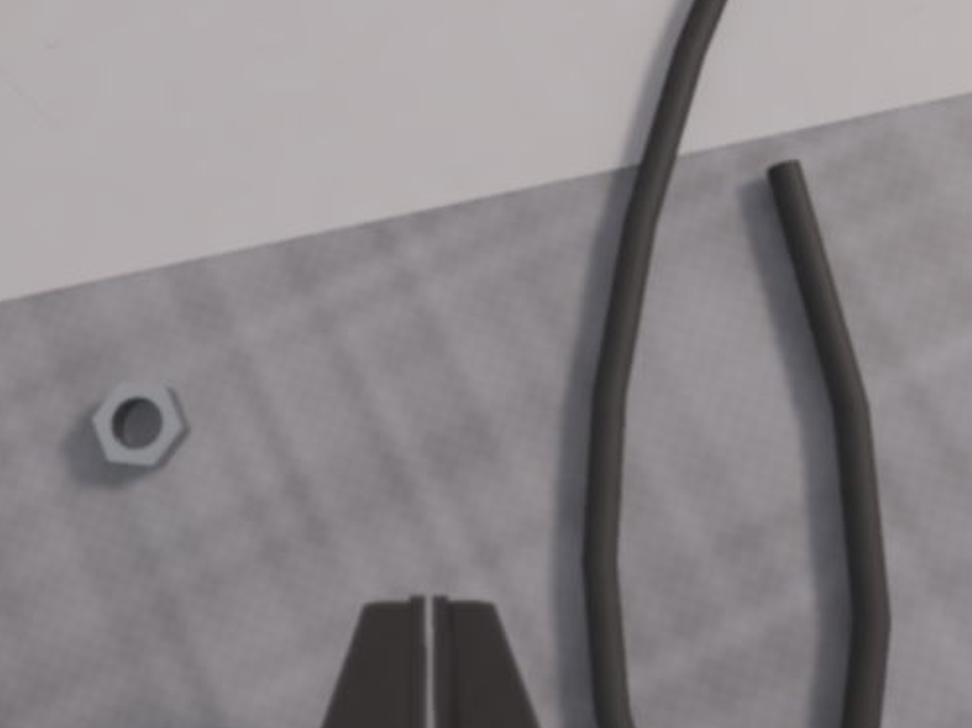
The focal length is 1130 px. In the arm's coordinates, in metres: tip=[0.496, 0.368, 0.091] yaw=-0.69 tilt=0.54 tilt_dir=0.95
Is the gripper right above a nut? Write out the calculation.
Nut: pixel (117, 416)
Spot straight below the gripper: (438, 610)
Error right in the picture ≈ -0.039 m
Error up in the picture ≈ 0.024 m
Picture right, in the arm's axes = (cos(yaw), sin(yaw)) = (cos(-0.69), sin(-0.69)) = (0.771, -0.637)
Picture up, in the arm's axes = (-sin(yaw), cos(yaw)) = (0.637, 0.771)
Move = error right × picture right + error up × picture up = -0.039 × (0.771, -0.637) + 0.024 × (0.637, 0.771) = (-0.015, 0.043) m
Goal = tip + move = (0.496, 0.368) + (-0.015, 0.043) = (0.481, 0.411) m
Length of the move = √((-0.015)² + 0.043²) = 0.046 m
Lined up (within 0.02 m)? 0.046 ≥ 0.02, so no
